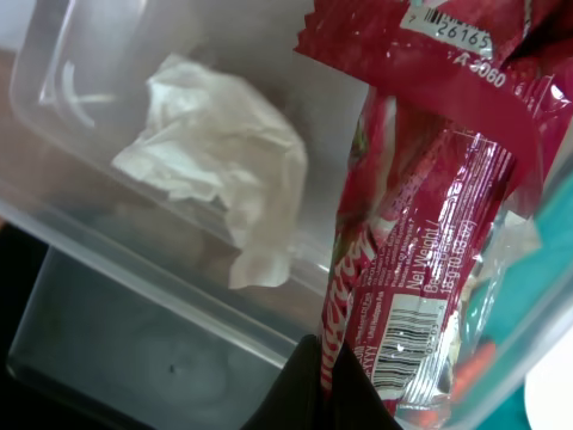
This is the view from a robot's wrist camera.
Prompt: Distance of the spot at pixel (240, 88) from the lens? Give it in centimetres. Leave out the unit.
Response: 22.7

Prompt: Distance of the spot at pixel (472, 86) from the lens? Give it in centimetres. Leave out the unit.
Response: 8.2

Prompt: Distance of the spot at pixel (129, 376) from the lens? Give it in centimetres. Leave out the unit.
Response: 32.6

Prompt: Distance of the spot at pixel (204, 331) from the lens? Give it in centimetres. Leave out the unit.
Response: 30.2

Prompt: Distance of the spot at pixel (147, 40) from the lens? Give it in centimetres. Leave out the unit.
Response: 24.8

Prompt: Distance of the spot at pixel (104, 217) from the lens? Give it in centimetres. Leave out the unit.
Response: 28.6

